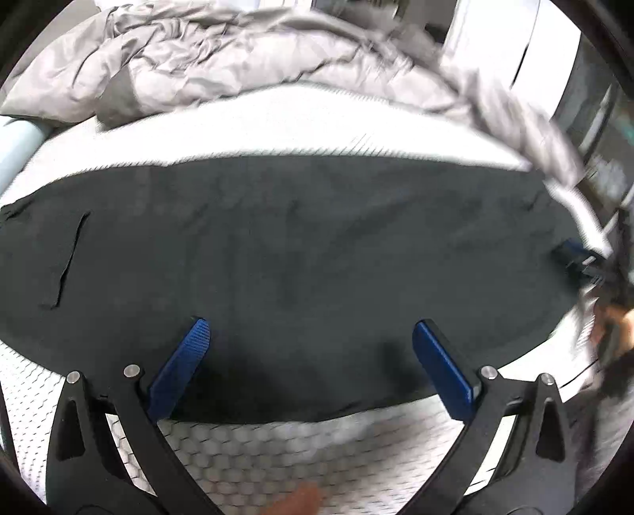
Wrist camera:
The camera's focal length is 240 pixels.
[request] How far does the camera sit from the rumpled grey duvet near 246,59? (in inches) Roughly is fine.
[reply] approximately 17 inches
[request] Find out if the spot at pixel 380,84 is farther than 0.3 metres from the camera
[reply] yes
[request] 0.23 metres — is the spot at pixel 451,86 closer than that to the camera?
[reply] no
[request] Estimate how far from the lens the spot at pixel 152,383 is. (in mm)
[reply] approximately 59 millimetres
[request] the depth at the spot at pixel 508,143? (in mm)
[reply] approximately 490 millimetres
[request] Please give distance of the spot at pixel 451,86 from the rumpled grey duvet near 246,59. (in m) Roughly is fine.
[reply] approximately 0.58 metres
